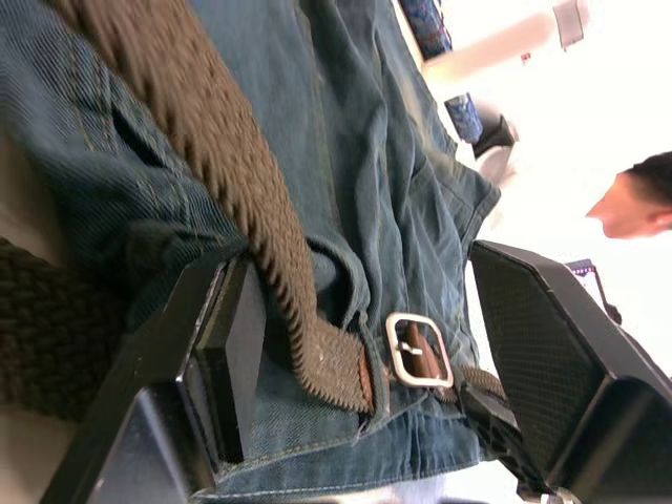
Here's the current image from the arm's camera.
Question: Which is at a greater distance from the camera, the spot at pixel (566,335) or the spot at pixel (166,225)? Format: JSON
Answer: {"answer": "spot at pixel (166,225)"}

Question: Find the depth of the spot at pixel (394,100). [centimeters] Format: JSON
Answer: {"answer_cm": 32.7}

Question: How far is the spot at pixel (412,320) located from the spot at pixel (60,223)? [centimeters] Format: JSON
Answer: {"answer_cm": 20.3}

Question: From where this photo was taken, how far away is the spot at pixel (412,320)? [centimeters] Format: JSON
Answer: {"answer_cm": 25.9}

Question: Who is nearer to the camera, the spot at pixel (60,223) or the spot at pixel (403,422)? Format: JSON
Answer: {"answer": "spot at pixel (60,223)"}

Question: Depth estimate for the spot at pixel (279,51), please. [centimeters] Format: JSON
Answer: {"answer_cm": 21.8}

